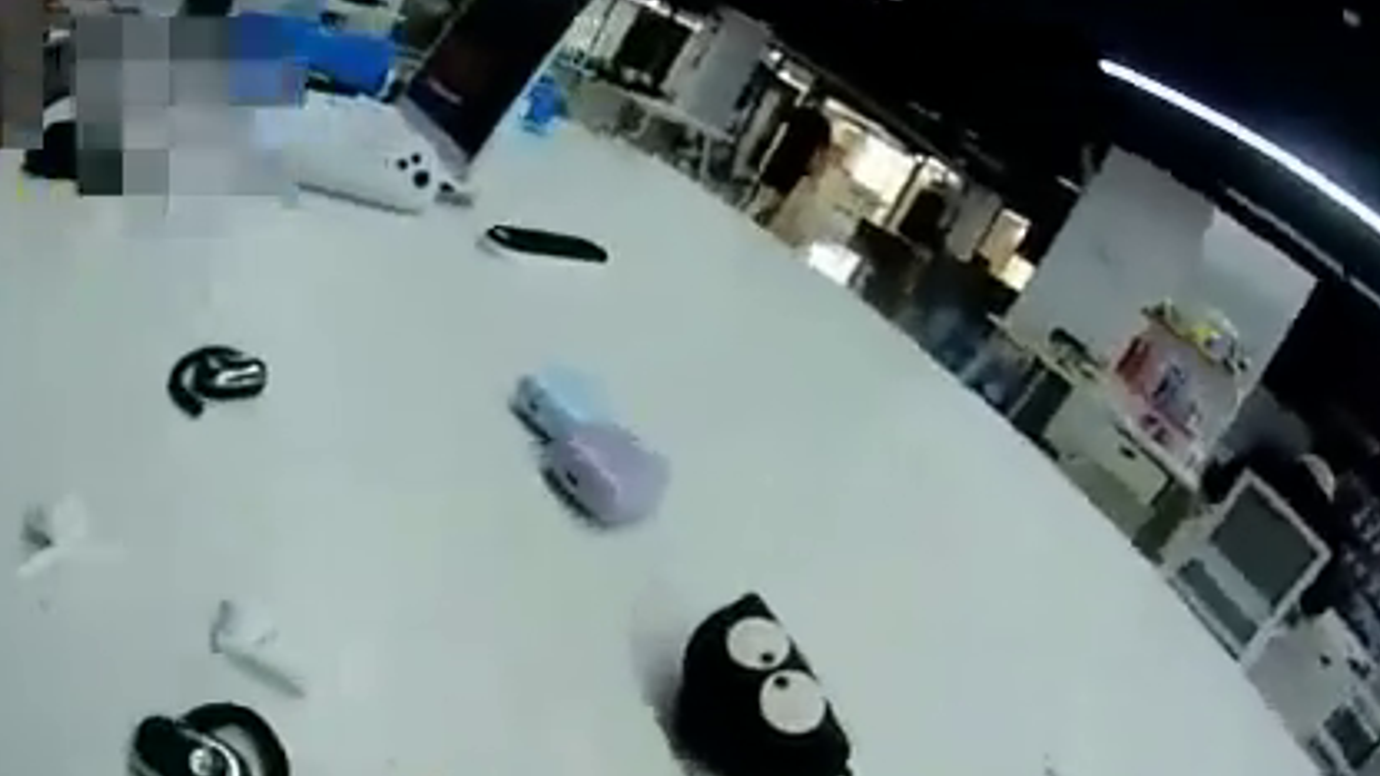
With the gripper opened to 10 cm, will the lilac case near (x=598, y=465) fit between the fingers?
yes
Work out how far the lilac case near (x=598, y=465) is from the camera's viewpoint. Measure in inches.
About 11.7 in from the camera.
